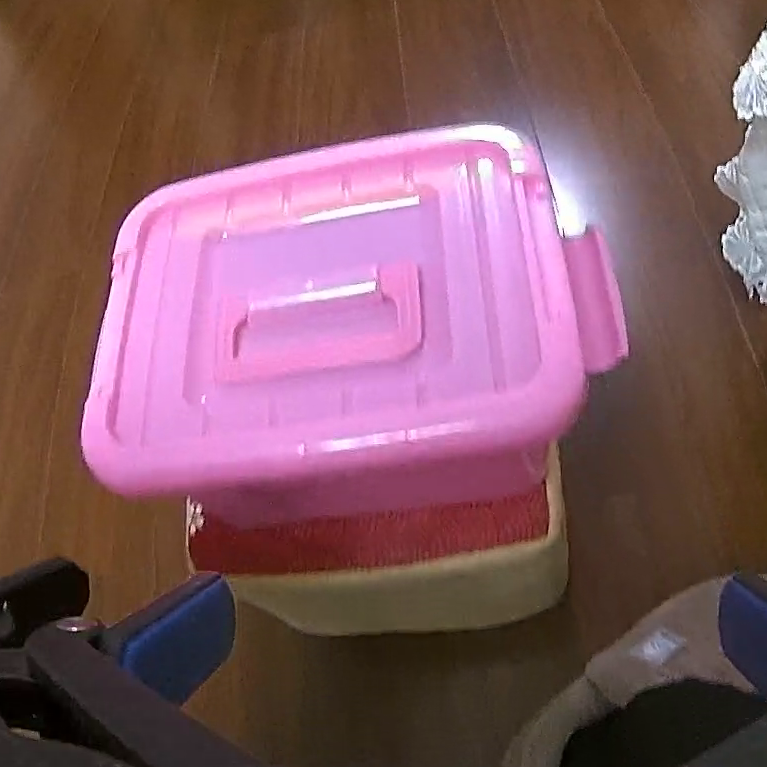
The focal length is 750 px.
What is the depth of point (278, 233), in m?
0.371
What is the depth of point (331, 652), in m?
0.587
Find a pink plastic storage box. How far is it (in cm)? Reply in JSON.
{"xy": [379, 324], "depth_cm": 34.1}
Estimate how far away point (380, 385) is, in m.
0.323
